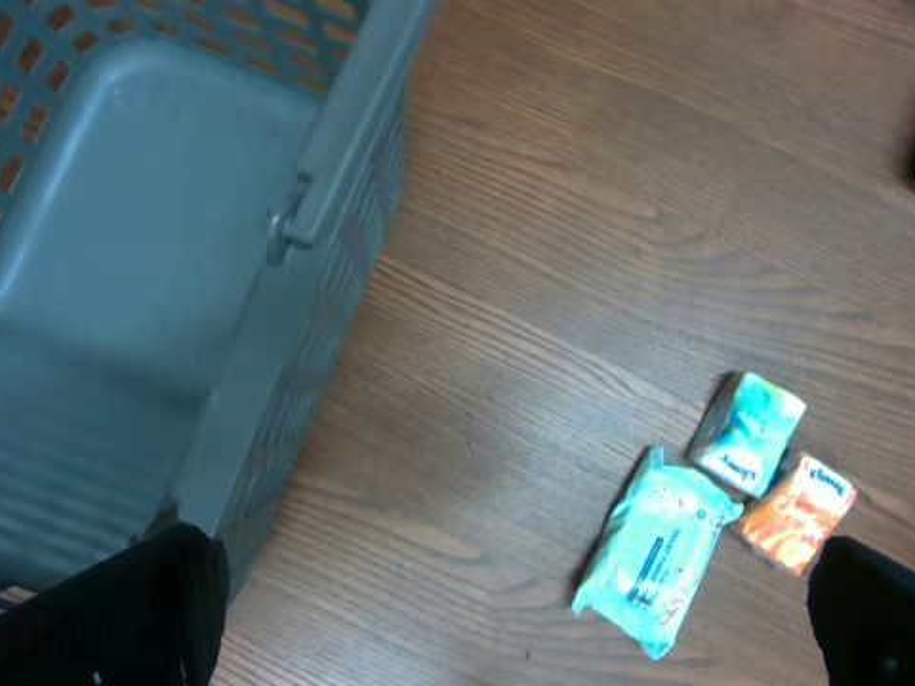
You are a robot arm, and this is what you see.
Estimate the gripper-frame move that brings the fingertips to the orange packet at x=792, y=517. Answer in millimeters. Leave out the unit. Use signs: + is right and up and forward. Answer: [+191, -221, +258]
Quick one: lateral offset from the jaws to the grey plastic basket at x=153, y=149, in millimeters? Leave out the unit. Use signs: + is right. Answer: -249
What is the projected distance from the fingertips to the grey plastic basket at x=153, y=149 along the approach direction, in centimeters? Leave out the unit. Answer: 36.8
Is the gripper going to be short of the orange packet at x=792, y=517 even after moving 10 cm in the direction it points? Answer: Yes.
